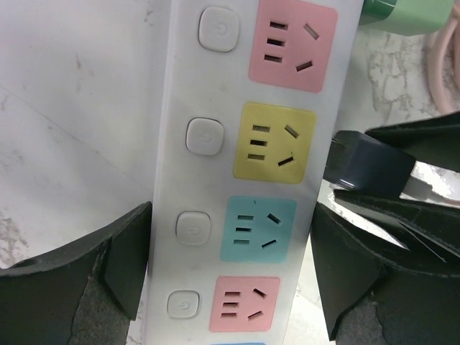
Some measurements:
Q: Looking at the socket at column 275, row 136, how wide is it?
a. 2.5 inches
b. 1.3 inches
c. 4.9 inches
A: b
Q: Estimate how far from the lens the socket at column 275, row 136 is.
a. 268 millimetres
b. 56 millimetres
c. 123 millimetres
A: c
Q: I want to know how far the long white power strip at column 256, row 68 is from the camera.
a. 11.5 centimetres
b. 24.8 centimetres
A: a
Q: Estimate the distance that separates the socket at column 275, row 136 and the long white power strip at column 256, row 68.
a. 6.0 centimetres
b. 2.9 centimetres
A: b
